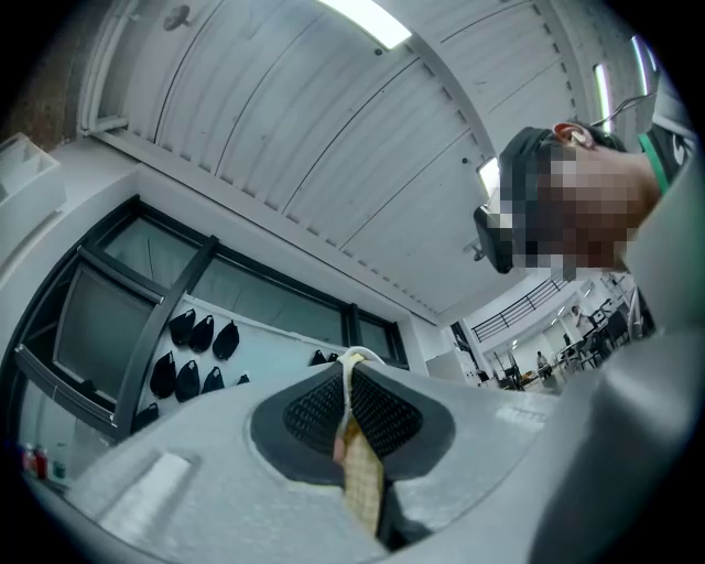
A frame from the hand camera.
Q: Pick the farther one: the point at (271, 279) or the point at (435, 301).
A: The point at (435, 301).
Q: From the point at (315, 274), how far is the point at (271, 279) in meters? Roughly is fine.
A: 0.4 metres.
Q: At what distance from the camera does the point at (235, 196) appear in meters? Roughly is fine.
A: 1.2 metres.
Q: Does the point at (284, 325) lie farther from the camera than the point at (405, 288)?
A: Nope.
